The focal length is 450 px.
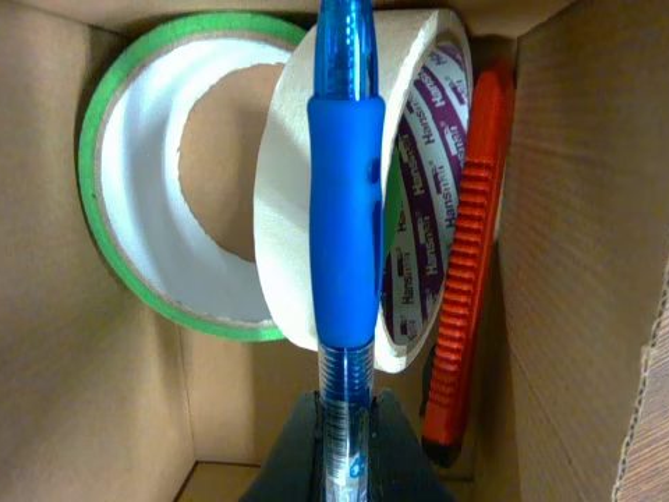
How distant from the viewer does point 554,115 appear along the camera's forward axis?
0.379ft

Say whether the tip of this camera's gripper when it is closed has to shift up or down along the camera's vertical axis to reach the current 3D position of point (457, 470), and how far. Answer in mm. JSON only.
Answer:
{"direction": "down", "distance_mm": 64}

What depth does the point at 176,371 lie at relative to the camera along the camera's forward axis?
0.197 metres

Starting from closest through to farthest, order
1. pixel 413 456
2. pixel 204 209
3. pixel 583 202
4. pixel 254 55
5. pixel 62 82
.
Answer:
pixel 413 456 → pixel 583 202 → pixel 62 82 → pixel 254 55 → pixel 204 209

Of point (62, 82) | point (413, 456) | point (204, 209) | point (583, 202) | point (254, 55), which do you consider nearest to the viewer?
point (413, 456)

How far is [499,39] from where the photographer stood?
14.8 centimetres

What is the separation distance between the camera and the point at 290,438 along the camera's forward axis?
72 millimetres

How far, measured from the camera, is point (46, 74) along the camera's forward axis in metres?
0.118

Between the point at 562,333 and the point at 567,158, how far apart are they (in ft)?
0.139

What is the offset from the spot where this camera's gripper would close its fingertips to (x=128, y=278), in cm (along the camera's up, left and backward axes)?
(2.6, 6.3, -3.9)

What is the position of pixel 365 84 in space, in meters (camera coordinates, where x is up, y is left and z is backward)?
(0.024, -0.005, -0.065)

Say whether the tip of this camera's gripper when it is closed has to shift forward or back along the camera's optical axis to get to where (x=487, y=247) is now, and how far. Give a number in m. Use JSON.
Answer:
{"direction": "forward", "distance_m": 0.057}

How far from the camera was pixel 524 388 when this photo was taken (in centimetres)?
13.4

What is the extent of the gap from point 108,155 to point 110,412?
84mm

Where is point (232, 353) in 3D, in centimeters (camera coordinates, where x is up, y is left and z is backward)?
(-4.4, 4.4, -19.6)

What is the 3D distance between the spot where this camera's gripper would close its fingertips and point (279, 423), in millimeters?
120

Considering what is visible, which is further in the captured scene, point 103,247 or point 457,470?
point 457,470

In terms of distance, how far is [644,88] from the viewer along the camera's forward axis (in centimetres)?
7.5

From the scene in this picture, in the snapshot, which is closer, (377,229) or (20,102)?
(377,229)

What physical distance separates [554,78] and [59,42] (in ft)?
0.428

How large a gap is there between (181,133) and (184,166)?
0.041 ft

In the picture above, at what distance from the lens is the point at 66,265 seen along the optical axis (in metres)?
0.128

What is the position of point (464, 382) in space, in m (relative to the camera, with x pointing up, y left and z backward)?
(-0.048, -0.047, -0.161)

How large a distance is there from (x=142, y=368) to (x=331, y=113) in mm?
142

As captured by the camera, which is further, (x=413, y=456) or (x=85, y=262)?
(x=85, y=262)

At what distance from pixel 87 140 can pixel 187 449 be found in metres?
0.146

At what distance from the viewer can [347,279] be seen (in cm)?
7.1
